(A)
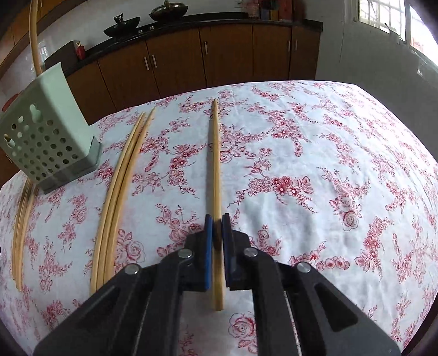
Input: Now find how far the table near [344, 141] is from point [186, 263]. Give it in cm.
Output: approx. 23.4 centimeters
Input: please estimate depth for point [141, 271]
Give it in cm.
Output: approx. 6.2 centimeters
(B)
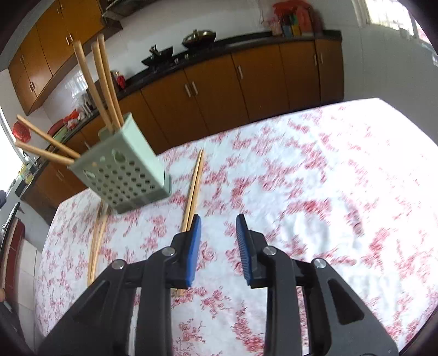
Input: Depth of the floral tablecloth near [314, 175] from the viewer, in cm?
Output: approx. 22.1 centimeters
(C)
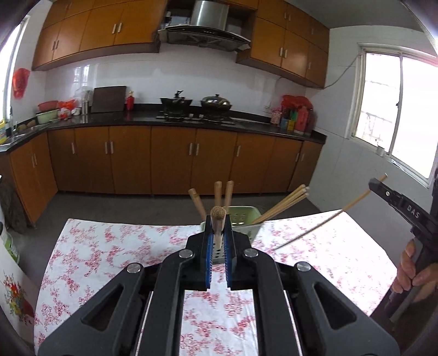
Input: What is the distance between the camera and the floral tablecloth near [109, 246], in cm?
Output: approx. 35.7 centimeters
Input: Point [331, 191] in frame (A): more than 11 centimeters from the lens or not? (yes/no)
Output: yes
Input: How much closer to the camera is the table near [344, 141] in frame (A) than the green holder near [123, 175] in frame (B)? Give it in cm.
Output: 4.6 centimeters
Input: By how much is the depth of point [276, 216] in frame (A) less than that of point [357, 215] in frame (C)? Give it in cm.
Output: 121.5 centimeters
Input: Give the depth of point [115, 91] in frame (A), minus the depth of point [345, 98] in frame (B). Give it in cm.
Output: -28.4 centimeters
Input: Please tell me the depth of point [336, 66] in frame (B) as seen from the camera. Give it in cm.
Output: approx. 106.6 centimeters
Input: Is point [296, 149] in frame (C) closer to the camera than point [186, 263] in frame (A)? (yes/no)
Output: no
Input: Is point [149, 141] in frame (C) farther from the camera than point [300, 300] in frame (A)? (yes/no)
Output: yes
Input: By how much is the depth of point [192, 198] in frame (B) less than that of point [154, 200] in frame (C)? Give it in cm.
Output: 131.6 centimeters
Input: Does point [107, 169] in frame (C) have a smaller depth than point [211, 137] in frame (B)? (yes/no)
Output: no
